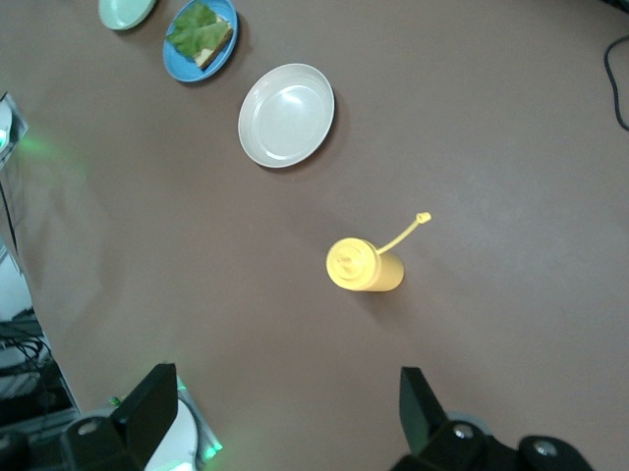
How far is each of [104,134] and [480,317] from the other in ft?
3.059

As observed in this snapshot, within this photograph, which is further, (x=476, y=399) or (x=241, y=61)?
(x=241, y=61)

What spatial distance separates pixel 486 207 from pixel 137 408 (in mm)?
538

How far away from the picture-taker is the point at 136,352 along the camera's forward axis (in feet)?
2.600

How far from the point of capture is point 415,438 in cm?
12.5

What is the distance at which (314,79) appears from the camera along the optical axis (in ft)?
2.263

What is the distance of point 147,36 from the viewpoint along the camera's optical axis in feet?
3.019

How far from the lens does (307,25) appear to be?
0.730 m

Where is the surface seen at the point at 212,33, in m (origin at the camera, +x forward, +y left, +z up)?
(0.793, 0.219, 0.428)

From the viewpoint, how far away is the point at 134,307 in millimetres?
812

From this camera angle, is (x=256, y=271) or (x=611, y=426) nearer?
(x=611, y=426)

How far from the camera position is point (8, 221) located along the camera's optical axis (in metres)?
1.058

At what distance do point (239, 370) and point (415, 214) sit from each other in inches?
16.28

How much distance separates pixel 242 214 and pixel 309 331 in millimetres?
256

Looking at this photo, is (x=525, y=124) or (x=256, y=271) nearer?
(x=525, y=124)

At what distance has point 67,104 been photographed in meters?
1.018

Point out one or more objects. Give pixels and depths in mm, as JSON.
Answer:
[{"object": "mustard bottle", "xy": [365, 266], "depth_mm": 444}]

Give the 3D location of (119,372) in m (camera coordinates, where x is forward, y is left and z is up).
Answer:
(0.804, 0.421, -0.289)
